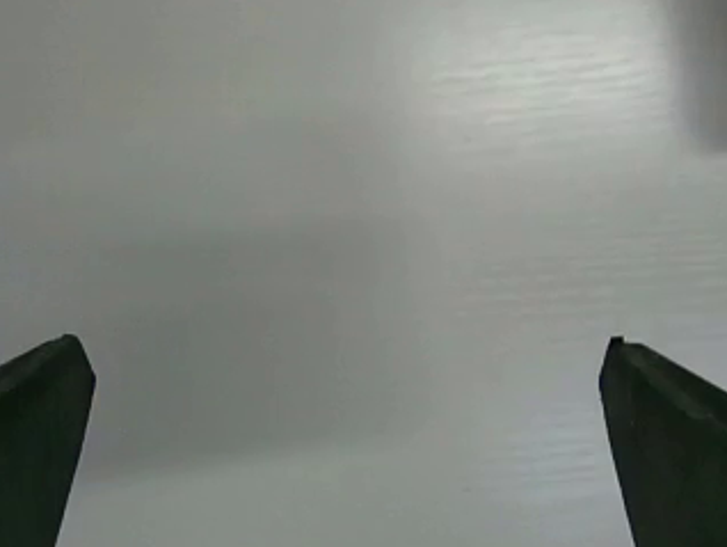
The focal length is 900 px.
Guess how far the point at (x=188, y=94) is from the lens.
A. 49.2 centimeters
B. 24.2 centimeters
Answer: B
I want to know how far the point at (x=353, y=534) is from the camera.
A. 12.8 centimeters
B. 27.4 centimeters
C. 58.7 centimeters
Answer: B
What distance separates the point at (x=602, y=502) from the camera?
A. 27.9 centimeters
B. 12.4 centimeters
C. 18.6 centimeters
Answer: A
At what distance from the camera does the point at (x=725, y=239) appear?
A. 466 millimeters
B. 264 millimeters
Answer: B
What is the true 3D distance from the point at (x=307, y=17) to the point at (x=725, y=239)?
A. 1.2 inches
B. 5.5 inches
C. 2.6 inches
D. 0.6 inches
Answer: B
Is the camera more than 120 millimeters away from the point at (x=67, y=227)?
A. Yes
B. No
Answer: A
